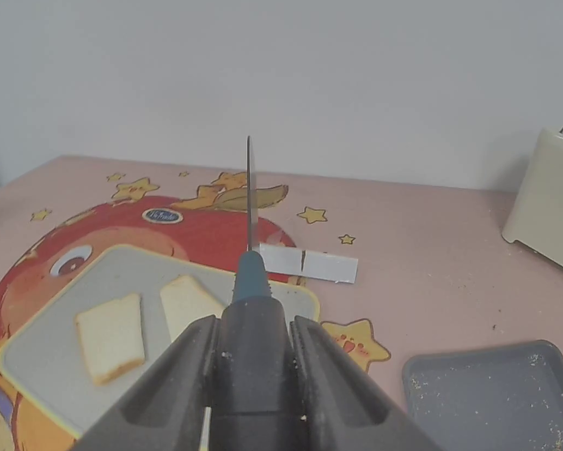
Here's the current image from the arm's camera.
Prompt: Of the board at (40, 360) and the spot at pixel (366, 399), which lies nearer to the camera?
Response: Comparing the board at (40, 360) and the spot at pixel (366, 399), the smaller distance from the camera belongs to the spot at pixel (366, 399).

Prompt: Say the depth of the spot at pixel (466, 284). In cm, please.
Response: The spot at pixel (466, 284) is at a depth of 28.4 cm.

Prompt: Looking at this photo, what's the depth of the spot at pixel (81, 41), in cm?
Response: Along the camera's viewing axis, the spot at pixel (81, 41) is 42.5 cm out.

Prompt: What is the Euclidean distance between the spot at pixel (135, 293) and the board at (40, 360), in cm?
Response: The actual distance between the spot at pixel (135, 293) and the board at (40, 360) is close to 11.0 cm.

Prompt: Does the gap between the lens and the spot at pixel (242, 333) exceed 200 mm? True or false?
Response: false

